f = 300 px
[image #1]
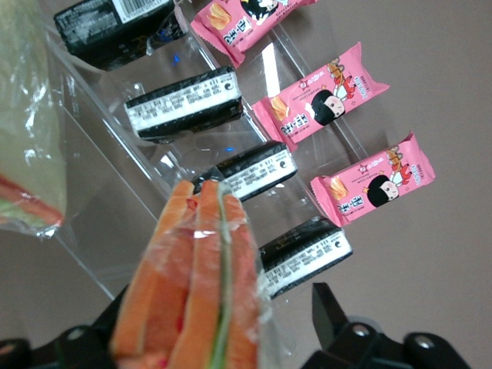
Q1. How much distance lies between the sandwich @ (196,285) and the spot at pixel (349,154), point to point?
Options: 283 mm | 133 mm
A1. 283 mm

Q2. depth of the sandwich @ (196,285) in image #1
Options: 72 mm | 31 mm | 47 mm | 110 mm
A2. 110 mm

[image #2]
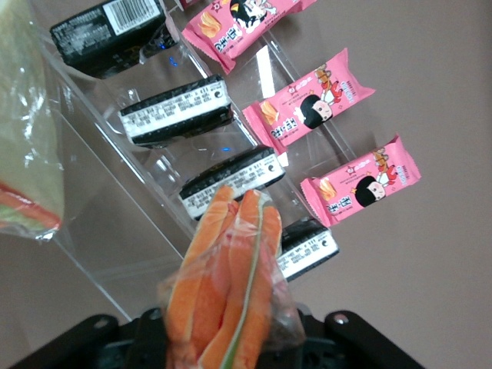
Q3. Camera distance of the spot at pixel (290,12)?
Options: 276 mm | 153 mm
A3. 276 mm

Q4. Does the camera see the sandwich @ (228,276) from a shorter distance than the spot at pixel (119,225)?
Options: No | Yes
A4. Yes

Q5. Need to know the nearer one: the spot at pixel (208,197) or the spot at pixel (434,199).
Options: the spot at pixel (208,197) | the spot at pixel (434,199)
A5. the spot at pixel (208,197)

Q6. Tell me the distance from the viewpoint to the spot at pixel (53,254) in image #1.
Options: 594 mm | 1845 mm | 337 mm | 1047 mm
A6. 337 mm

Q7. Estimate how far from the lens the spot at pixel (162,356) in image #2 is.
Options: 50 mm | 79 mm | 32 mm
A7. 79 mm

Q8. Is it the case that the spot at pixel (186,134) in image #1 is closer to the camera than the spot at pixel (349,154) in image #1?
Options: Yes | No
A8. Yes

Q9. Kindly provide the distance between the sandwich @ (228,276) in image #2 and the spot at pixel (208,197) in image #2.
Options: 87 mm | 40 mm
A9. 87 mm

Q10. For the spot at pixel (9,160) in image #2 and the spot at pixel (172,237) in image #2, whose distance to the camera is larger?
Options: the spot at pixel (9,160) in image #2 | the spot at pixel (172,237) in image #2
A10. the spot at pixel (172,237) in image #2

